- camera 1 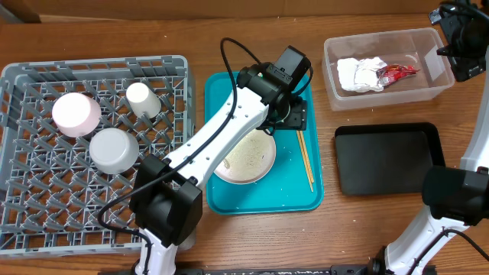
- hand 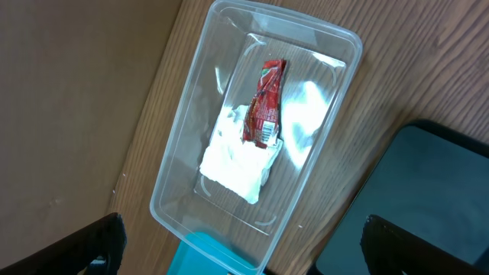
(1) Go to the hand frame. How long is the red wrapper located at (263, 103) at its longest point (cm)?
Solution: 13.0 cm.
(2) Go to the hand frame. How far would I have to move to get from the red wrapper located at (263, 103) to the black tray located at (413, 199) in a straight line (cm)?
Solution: 23.5 cm.
